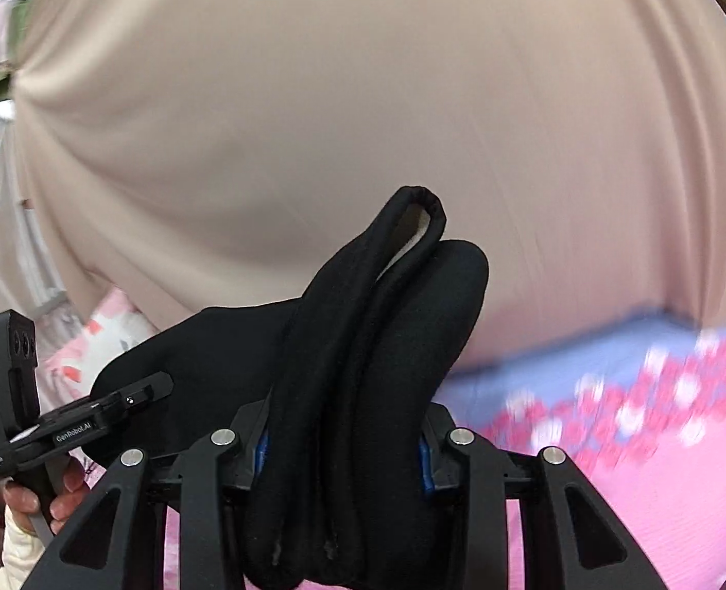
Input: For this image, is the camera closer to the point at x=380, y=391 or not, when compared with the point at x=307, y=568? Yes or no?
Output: no
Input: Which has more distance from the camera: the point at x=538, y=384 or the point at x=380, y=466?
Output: Farther: the point at x=538, y=384
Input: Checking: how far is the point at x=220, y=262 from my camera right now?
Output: I'd say 12.8 inches.
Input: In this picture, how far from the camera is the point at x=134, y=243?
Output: Approximately 14.9 inches.
